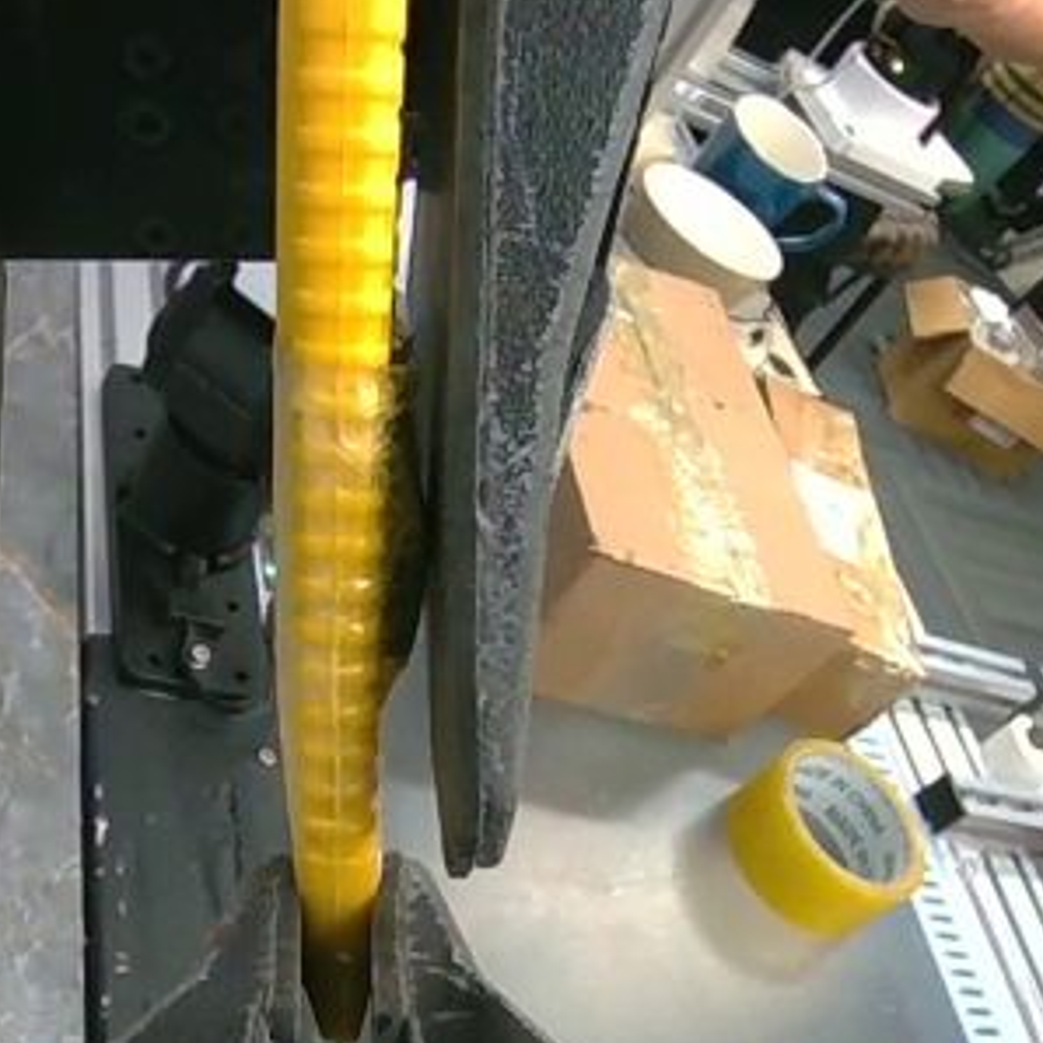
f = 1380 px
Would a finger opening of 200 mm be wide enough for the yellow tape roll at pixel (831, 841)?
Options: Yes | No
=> Yes
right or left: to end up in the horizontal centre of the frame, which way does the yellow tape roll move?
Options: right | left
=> left
